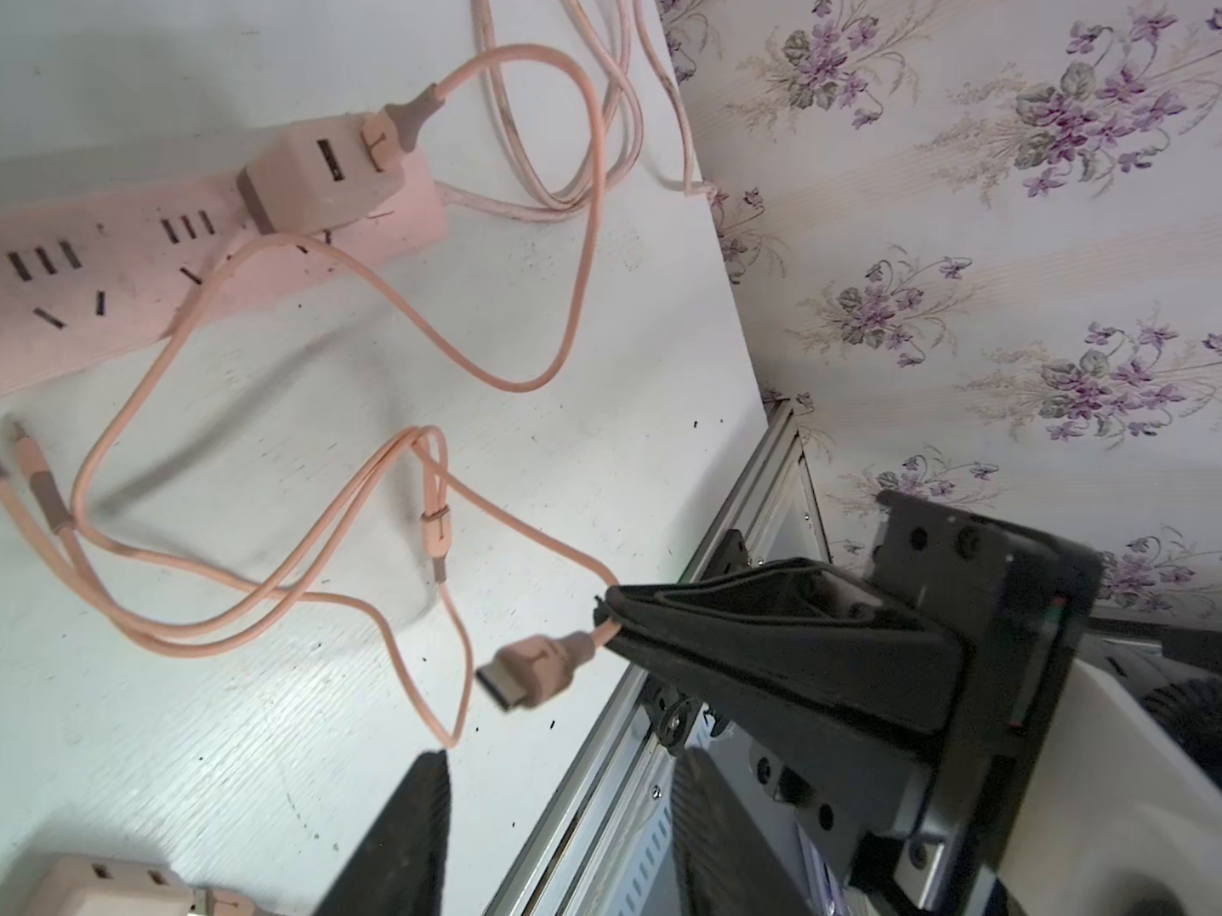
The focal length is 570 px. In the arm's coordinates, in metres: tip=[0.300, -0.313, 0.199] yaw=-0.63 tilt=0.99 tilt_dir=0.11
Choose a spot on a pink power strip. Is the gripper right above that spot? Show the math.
Pink power strip: pixel (34, 293)
Spot straight below the gripper: (202, 642)
Error right in the image ≈ -0.060 m
Error up in the image ≈ 0.103 m
Image right, in the arm's axes = (cos(yaw), sin(yaw)) = (cos(-0.63), sin(-0.63)) = (0.808, -0.589)
Image up, in the arm's axes = (-sin(yaw), cos(yaw)) = (0.589, 0.808)
Move = error right × image right + error up × image up = -0.060 × (0.808, -0.589) + 0.103 × (0.589, 0.808) = (0.012, 0.119) m
New position = tip + move = (0.300, -0.313) + (0.012, 0.119) = (0.312, -0.194) m
Length of the move = √(0.012² + 0.119²) = 0.120 m
Lined up (within 0.02 m)? 0.120 ≥ 0.02, so no
